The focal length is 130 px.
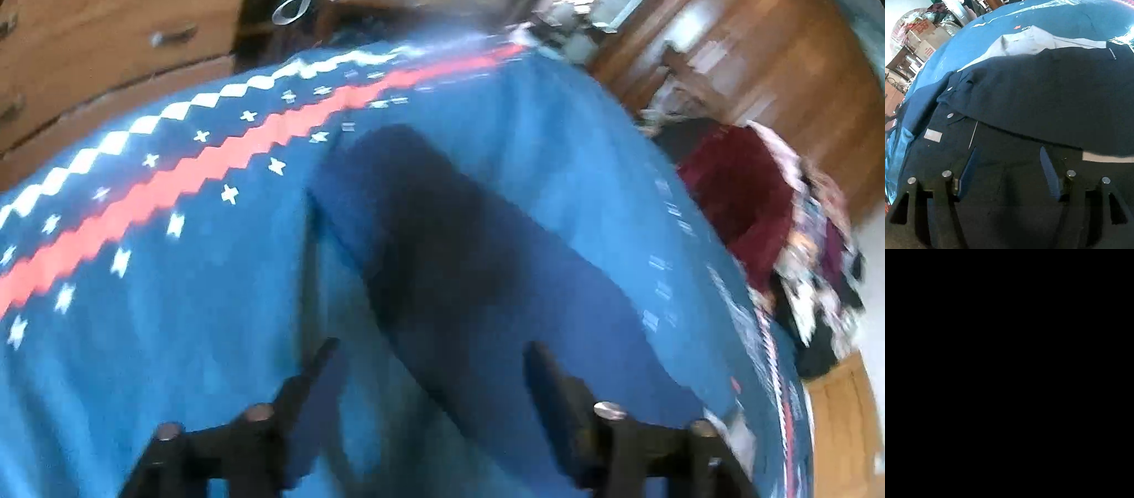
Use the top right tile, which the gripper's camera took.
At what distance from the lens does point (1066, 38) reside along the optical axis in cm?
21.8

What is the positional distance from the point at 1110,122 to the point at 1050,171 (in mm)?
103

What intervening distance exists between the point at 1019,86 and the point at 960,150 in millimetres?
142

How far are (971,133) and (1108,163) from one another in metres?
0.200

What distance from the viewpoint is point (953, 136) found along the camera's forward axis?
214 mm

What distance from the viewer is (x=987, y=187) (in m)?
0.151

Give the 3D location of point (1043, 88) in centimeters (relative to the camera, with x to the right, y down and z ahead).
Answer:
(5.1, -5.4, 17.9)

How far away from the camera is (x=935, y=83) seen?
384 mm

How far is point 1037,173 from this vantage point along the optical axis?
136 mm

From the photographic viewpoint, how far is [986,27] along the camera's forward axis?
1.615ft

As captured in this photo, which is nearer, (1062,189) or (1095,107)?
(1062,189)

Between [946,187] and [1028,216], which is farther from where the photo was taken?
[1028,216]

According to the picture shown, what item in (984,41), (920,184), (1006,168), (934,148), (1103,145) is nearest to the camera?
(920,184)

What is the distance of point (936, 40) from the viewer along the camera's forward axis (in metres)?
1.223

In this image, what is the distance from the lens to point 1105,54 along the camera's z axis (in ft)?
0.518

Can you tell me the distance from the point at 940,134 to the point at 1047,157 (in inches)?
8.72

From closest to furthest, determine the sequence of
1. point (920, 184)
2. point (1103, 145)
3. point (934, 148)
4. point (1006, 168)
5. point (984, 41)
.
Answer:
point (920, 184) → point (1103, 145) → point (1006, 168) → point (934, 148) → point (984, 41)

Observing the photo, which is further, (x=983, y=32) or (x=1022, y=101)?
(x=983, y=32)

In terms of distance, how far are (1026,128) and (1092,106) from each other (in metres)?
0.092

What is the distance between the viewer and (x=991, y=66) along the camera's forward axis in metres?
0.252

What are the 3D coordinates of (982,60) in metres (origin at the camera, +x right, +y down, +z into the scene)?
(-0.066, -0.158, 0.281)

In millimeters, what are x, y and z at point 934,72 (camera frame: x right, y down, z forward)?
(-332, -225, 456)

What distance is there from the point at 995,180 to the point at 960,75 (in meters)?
0.266
